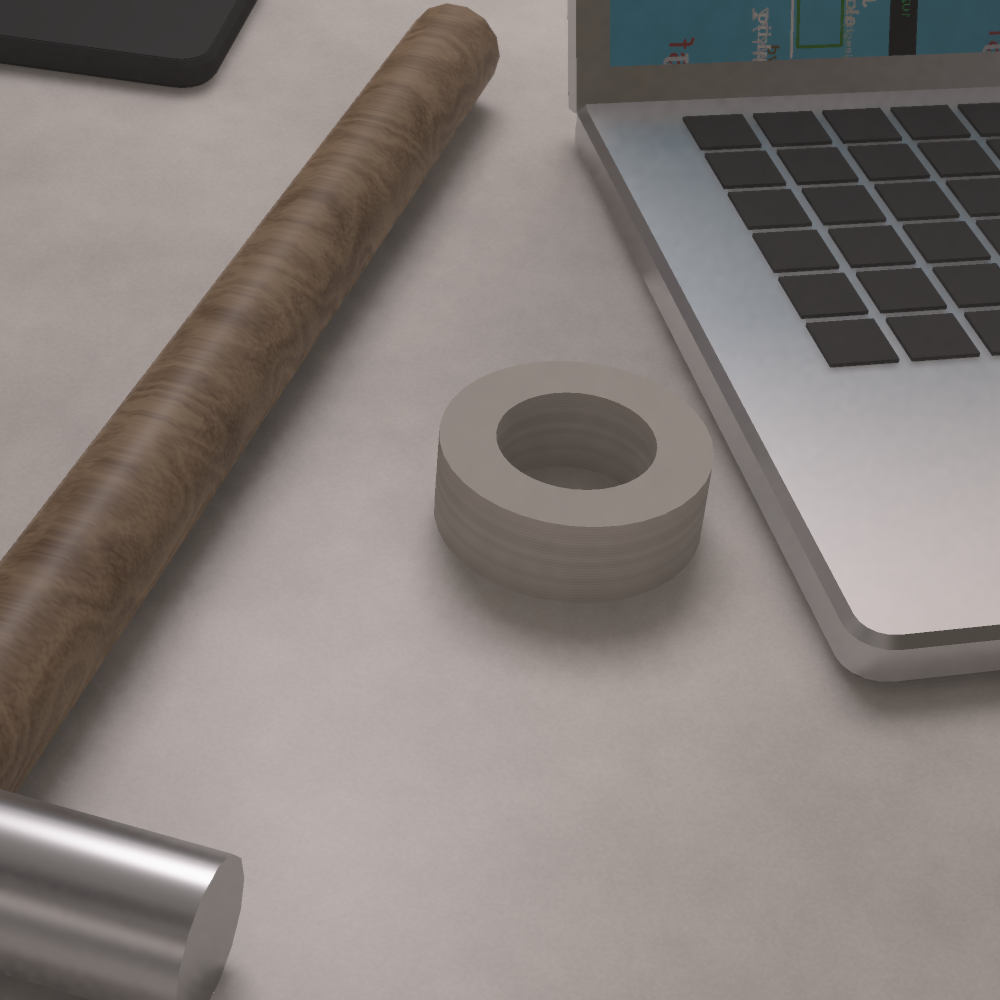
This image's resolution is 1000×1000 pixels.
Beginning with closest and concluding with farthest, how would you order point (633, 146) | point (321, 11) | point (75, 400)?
point (75, 400) → point (633, 146) → point (321, 11)

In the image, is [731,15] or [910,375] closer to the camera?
[910,375]

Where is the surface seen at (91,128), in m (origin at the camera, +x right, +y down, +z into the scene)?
(-0.104, -0.095, 0.538)

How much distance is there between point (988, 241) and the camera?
503 millimetres

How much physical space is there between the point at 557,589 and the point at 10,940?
0.13m

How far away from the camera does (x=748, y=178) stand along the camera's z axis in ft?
1.70

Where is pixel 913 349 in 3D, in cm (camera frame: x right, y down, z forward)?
(9.1, -3.3, 46.3)

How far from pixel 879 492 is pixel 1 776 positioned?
7.20 inches

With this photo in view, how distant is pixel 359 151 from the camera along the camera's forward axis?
48.8 centimetres

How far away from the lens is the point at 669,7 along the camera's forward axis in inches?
21.28

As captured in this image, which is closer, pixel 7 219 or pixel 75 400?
pixel 75 400

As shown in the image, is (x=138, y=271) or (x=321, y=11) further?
(x=321, y=11)

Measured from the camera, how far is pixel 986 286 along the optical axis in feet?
1.59

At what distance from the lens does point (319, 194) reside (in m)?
0.47

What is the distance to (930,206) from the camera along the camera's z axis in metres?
0.51

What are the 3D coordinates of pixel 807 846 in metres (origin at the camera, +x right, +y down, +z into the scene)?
(0.053, 0.059, 0.362)

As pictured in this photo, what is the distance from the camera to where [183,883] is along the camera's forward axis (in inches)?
12.26

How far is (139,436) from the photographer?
39.7cm

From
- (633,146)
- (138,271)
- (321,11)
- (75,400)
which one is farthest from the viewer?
(321,11)

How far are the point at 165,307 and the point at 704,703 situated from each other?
0.17m
